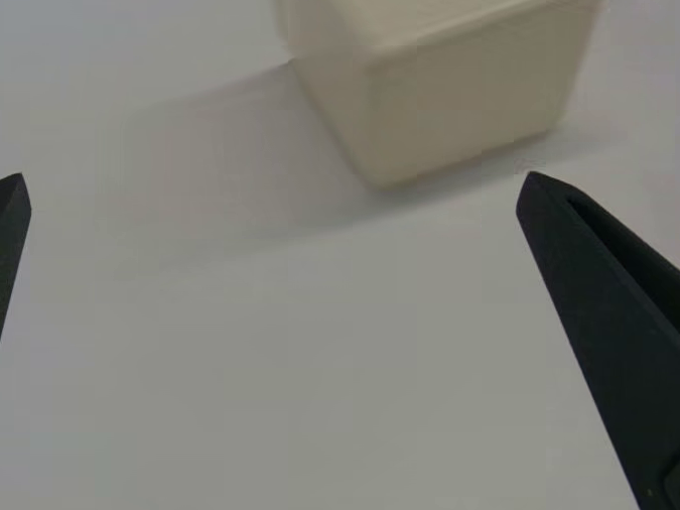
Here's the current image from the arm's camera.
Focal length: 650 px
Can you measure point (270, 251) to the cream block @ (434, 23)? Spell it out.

One hundred thirty millimetres

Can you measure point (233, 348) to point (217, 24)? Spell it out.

Two hundred fifty-one millimetres

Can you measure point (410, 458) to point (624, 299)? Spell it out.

One hundred eighty-one millimetres

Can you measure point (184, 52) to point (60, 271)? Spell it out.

One hundred eighty millimetres

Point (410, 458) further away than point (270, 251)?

No

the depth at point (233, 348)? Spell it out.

Two hundred ninety-four millimetres

